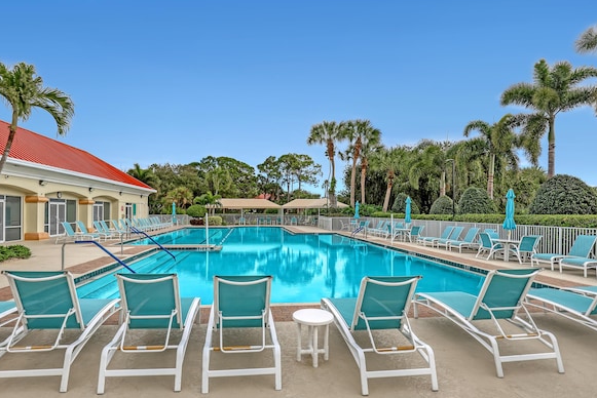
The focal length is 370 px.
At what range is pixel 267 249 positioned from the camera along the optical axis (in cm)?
1688

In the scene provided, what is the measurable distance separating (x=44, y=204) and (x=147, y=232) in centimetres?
560

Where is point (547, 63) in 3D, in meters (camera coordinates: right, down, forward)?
(12.49, -6.83, 18.10)

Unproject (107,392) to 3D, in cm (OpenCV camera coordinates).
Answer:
(-149, 152, 292)

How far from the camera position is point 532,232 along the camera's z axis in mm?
11492

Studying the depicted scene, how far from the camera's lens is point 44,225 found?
17831 mm

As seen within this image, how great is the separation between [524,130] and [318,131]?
1778 cm

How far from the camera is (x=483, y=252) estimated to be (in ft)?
41.0

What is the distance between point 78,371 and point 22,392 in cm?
41

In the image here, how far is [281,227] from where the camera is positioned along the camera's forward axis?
31.9m

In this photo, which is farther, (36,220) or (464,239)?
(36,220)

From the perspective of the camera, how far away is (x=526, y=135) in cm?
1851

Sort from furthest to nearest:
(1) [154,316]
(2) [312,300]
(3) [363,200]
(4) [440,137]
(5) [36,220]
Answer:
(4) [440,137]
(3) [363,200]
(5) [36,220]
(2) [312,300]
(1) [154,316]

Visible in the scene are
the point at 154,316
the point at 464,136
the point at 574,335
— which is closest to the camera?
the point at 154,316

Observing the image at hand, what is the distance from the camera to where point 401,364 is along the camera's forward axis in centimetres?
340

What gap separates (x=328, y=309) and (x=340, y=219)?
22.1 m

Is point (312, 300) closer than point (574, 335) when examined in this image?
No

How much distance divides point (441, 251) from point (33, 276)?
12121 millimetres

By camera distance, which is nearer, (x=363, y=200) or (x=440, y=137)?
(x=363, y=200)

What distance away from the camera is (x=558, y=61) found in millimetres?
17846

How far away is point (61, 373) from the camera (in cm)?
300

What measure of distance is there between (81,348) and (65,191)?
18487 millimetres

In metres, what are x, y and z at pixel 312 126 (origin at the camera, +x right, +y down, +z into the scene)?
(1.35, -6.65, 33.54)
